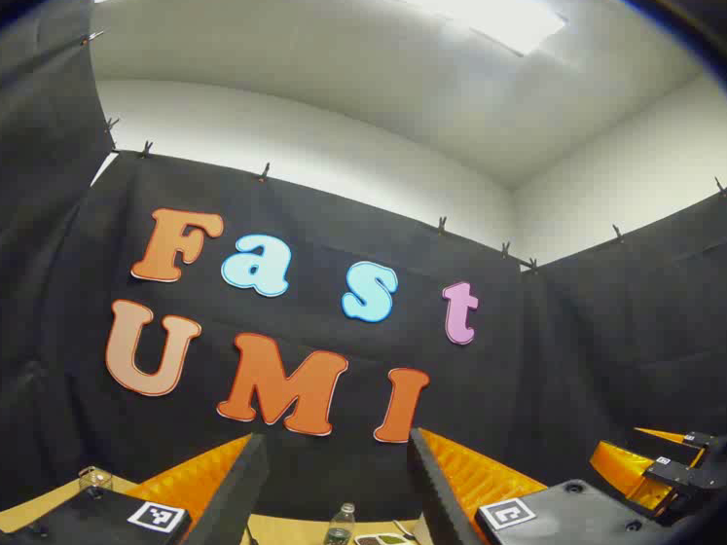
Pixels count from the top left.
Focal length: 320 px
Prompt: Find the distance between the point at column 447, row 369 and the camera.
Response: 38 in

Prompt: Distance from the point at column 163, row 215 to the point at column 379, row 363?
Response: 35 in

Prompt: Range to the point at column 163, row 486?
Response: 3 in

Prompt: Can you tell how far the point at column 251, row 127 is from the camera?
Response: 77 in

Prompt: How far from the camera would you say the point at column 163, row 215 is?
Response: 34 in

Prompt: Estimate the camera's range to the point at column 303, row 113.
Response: 84 in

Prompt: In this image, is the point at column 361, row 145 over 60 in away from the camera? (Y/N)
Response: Y

